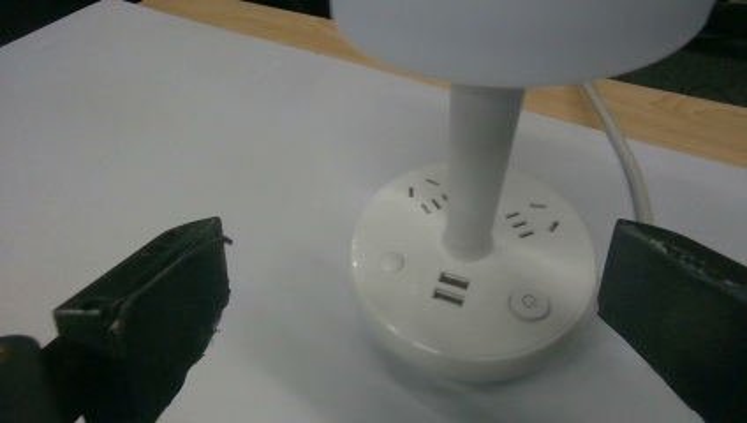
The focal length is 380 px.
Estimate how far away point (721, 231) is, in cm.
21.3
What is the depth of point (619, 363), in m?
0.175
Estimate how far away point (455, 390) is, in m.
0.175
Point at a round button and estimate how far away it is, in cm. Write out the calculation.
Position in the image: (527, 300)
Opposite edges: (510, 303), (548, 303)
Span in the image = 548 - 510 = 38 px
Actual span ≈ 1.6 cm
Distance from the camera = focal length × actual span / span in the image = 380 × 1.6 / 38 = 16.0 cm
